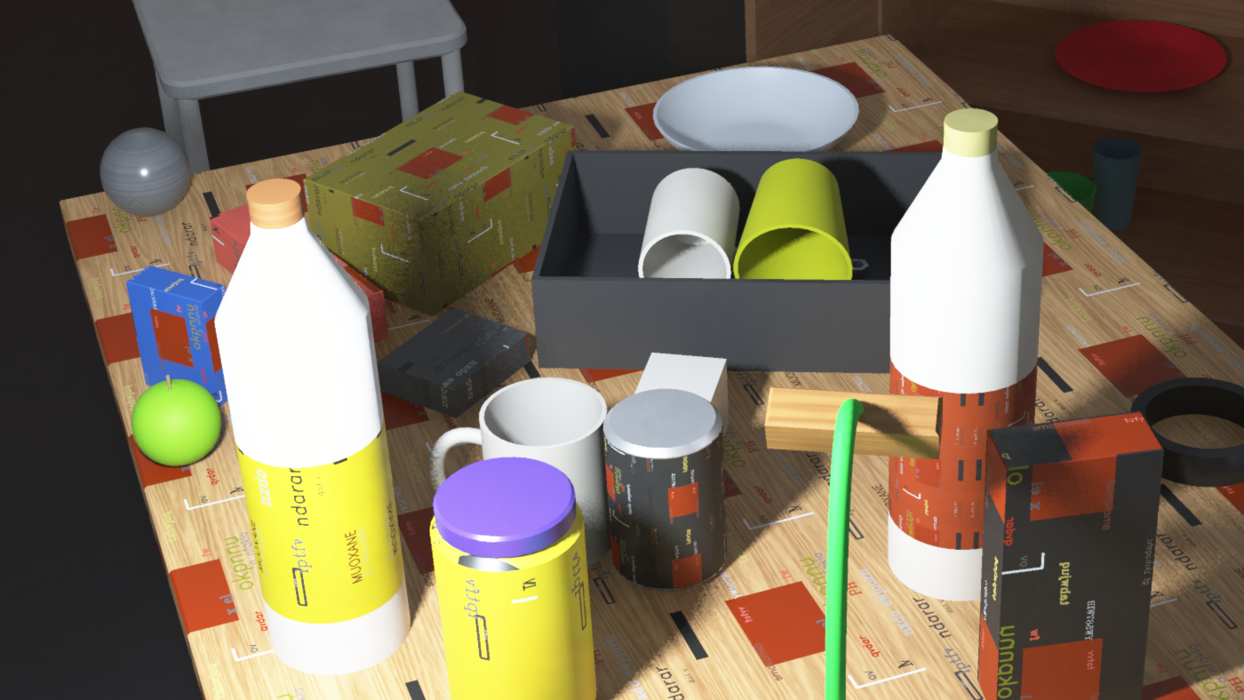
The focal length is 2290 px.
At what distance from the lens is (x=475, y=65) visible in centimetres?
425.5

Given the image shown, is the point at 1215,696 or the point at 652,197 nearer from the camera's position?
the point at 1215,696

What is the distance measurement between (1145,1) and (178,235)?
1.631 meters

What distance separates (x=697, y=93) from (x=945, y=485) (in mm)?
695

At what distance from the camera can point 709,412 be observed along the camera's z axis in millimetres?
1419

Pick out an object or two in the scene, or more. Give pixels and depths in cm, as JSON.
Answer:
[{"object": "bottle", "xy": [960, 350], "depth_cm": 132.6}, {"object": "jar", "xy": [513, 583], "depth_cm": 126.3}]

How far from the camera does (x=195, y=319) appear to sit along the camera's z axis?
5.315 feet

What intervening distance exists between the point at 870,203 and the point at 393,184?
372 millimetres

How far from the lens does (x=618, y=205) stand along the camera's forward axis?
1.821 metres

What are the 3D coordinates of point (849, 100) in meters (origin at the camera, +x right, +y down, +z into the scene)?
(0.193, -0.212, 1.947)

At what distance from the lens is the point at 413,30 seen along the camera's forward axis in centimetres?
328.4

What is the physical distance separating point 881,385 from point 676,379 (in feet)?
0.547

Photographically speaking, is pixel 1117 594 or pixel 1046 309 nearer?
pixel 1117 594

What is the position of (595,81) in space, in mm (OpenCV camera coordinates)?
(-41, -426, 3626)

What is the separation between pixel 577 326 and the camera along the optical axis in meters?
1.654

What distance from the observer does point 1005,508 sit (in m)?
1.245

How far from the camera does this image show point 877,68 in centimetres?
207.1

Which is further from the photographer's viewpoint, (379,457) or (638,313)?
(638,313)
